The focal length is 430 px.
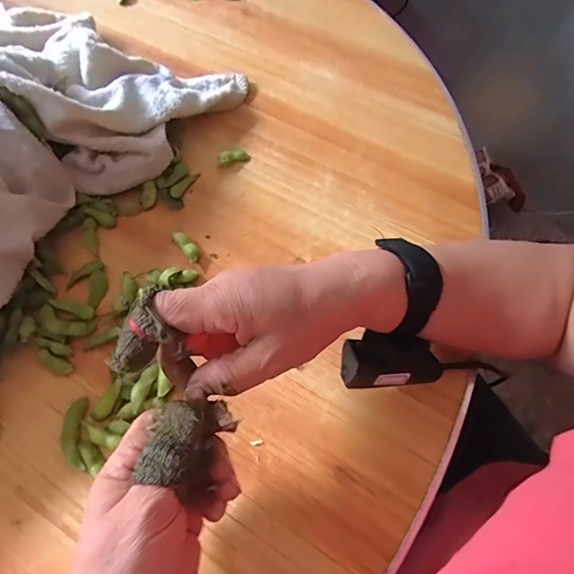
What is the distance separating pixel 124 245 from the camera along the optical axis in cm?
39.9

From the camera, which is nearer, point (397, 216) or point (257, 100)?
point (397, 216)

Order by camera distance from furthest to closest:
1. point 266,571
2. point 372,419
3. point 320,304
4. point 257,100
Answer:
point 257,100 → point 372,419 → point 266,571 → point 320,304

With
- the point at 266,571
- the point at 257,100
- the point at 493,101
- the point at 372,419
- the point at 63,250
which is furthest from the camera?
the point at 493,101

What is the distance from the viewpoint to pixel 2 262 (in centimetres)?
32.5

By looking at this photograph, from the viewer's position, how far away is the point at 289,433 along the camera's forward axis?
0.324 meters

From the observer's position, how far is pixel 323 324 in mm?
246

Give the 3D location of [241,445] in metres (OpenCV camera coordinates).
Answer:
(-0.033, 0.118, 0.318)

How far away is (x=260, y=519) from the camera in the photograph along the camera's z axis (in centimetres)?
29.6

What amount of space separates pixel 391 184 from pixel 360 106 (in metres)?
0.120

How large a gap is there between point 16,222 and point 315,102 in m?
0.343

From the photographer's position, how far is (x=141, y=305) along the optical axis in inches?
8.77

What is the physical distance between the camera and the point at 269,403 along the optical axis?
33.4 cm

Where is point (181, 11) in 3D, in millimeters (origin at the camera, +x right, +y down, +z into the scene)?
(-144, -377, 584)

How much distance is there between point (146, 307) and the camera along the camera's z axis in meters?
0.223

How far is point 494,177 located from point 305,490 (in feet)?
3.838

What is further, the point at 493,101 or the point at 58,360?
the point at 493,101

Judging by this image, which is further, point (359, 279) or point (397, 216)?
point (397, 216)

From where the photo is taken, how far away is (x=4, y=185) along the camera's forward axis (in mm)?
332

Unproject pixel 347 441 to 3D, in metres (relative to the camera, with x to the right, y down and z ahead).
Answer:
(0.045, 0.116, 0.320)

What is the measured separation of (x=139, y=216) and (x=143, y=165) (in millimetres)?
48

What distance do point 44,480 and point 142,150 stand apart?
0.284 m

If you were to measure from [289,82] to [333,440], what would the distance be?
1.354 feet
